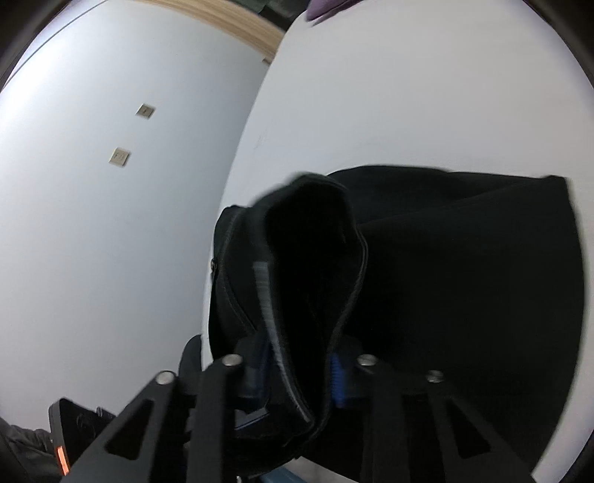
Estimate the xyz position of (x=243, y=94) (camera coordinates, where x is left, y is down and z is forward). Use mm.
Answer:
(416, -1311, 1484)

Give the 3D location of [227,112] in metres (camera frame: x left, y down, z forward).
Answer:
(0.491, -1.046, 1.373)

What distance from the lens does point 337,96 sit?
25.4 centimetres

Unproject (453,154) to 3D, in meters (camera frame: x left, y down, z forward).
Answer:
(-0.120, -0.077, 0.130)

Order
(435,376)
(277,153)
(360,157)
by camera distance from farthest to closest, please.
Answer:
1. (277,153)
2. (360,157)
3. (435,376)

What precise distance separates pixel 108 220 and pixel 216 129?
0.921 metres

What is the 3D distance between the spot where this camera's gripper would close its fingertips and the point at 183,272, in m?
1.154

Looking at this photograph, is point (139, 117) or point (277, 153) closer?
point (277, 153)

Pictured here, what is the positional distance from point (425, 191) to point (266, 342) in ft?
0.437

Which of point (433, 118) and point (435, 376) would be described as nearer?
point (435, 376)

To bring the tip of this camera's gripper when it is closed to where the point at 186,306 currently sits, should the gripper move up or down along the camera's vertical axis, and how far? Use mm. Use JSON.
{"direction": "down", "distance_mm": 230}

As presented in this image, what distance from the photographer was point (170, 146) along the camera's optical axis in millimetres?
1079

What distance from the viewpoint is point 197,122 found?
120.5cm

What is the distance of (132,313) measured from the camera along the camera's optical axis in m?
0.897

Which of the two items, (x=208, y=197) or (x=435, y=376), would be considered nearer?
(x=435, y=376)

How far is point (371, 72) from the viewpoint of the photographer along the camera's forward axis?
8.45 inches

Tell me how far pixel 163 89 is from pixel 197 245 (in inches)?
42.66

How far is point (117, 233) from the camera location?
2.845 ft

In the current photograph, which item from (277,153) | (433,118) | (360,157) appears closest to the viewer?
(433,118)

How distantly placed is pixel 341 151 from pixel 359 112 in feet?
0.186

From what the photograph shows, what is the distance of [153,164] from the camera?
1008mm

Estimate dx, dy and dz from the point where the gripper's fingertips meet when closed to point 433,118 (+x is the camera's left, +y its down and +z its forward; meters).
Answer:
(-0.119, -0.157, 0.017)

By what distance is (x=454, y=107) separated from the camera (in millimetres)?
129

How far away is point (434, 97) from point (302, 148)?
181 millimetres

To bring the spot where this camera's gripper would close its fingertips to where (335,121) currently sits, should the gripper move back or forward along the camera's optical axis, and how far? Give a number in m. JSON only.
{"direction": "forward", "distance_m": 0.114}

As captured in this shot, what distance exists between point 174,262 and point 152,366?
580 millimetres

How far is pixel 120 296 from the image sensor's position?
85.9 cm
